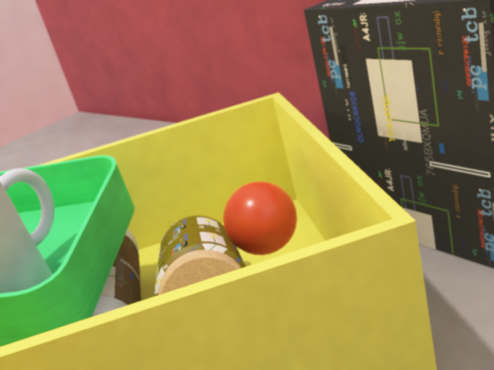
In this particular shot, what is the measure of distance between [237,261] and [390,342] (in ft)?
0.374

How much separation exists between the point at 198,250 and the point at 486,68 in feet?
0.726

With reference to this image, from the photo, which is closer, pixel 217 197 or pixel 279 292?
pixel 279 292

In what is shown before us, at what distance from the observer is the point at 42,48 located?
268.3 cm

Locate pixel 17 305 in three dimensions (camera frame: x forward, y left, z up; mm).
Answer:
(353, 142, -75)

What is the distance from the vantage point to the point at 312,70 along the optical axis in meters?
0.719

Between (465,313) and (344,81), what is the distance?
0.204m

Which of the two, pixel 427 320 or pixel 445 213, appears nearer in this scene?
pixel 427 320

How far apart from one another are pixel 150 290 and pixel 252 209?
0.165 meters

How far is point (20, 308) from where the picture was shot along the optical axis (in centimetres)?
35.5

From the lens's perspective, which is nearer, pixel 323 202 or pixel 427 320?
pixel 427 320

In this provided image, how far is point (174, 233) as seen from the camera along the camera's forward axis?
0.451 meters

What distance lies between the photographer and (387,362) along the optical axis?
33.7 centimetres

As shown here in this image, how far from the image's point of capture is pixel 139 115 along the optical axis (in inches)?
42.48

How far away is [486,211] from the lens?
0.421 metres

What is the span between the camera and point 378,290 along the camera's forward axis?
1.035 feet

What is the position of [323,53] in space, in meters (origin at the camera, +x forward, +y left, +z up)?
(0.479, -0.064, 0.110)
